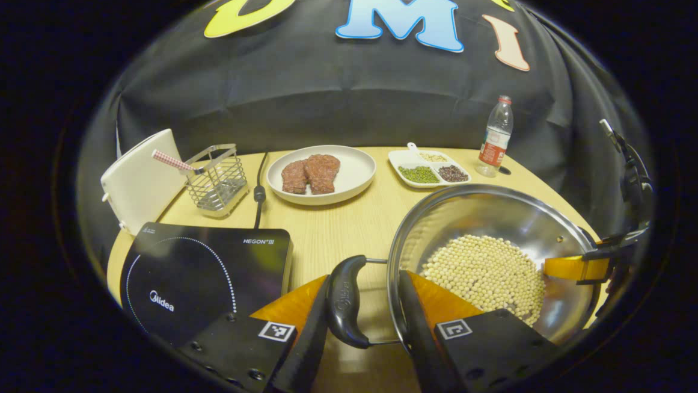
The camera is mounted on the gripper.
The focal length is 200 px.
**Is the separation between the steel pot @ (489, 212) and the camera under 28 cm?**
Yep

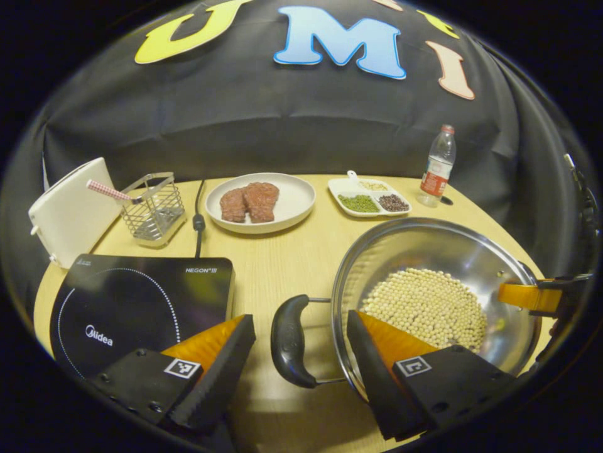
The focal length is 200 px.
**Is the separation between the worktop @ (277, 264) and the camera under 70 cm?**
Yep

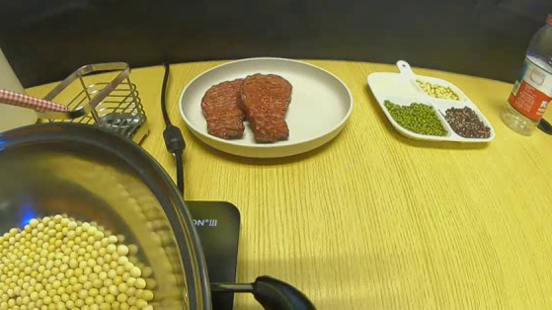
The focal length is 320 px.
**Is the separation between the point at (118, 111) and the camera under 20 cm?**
Nope

